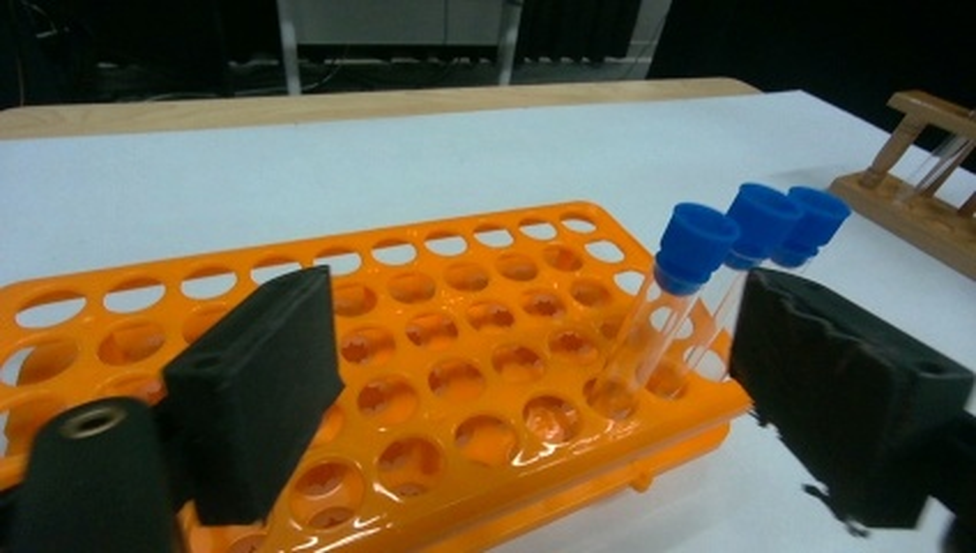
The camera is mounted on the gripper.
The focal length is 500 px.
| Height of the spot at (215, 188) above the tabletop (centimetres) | 0.0 |
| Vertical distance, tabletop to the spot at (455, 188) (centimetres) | 0.0 |
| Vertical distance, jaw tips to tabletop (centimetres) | 10.0 |
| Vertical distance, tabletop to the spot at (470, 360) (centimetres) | 4.8 |
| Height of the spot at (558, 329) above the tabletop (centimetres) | 4.7 |
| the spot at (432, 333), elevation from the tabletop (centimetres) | 4.4 |
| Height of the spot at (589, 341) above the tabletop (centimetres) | 4.6 |
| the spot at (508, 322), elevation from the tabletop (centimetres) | 4.4 |
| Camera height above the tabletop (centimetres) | 17.8 |
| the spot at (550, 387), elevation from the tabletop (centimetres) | 4.8 |
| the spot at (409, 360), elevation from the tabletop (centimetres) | 4.8 |
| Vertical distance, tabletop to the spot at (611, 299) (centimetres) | 4.7 |
